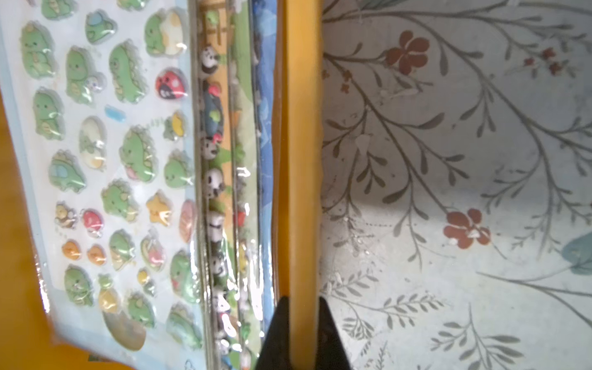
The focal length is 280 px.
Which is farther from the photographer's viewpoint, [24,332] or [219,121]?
[24,332]

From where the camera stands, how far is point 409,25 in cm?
10.4

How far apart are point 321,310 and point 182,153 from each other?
8.1cm

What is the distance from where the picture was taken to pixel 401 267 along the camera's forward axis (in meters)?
0.137

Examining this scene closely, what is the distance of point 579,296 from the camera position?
4.70 inches

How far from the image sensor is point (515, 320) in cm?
13.0

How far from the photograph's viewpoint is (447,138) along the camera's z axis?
11.4 centimetres

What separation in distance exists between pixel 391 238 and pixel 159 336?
129 mm

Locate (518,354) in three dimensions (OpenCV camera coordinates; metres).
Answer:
(0.105, 0.074, 0.135)

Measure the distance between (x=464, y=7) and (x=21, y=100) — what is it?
206mm

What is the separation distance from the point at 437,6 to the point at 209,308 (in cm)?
16.0

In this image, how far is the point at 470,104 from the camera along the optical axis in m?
0.107

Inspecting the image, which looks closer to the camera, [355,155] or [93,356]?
[355,155]

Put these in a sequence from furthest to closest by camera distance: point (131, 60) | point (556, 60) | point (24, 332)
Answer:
point (24, 332) > point (131, 60) > point (556, 60)

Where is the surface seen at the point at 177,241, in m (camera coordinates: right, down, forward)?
(-0.055, 0.024, 0.136)

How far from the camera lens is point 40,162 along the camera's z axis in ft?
0.492

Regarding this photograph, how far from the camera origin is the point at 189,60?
10.7cm

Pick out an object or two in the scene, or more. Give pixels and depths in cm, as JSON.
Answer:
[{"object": "green dinosaur sheet", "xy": [101, 118], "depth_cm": 13.0}]
